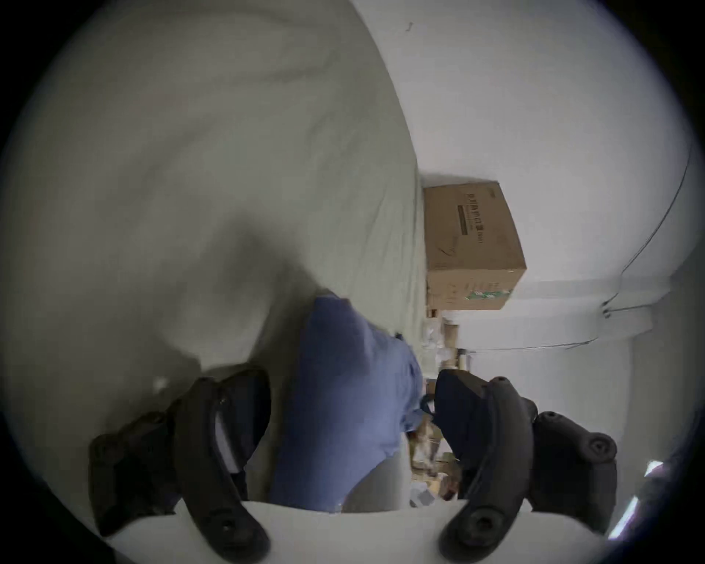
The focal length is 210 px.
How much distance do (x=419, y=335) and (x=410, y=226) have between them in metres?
0.373

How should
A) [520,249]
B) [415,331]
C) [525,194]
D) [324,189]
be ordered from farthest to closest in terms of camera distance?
[525,194], [520,249], [415,331], [324,189]

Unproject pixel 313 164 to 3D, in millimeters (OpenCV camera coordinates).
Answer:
(-27, -83, 130)

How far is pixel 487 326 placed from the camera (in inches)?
97.10

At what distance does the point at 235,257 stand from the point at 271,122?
80 mm

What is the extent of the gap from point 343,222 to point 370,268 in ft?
0.237

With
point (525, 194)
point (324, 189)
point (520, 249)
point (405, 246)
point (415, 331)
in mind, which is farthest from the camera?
point (525, 194)

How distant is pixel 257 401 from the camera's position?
0.247ft

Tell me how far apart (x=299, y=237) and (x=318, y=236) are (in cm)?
2.1

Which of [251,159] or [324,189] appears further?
[324,189]

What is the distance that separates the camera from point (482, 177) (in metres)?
0.986

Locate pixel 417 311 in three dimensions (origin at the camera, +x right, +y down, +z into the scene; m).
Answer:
(0.193, 0.085, 0.600)

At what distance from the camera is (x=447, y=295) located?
3.553 feet

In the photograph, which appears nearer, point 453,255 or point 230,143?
point 230,143

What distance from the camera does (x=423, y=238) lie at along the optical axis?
2.875ft

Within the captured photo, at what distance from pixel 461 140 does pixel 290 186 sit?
1142 mm

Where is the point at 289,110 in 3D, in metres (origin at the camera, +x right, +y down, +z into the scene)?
(-0.041, -0.111, 0.101)

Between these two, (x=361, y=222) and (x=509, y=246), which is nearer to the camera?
(x=361, y=222)

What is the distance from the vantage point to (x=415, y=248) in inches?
23.18

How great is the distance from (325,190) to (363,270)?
9.3 centimetres

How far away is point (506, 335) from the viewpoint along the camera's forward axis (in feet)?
7.601

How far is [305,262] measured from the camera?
0.125 metres

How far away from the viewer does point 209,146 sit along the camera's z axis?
0.060m
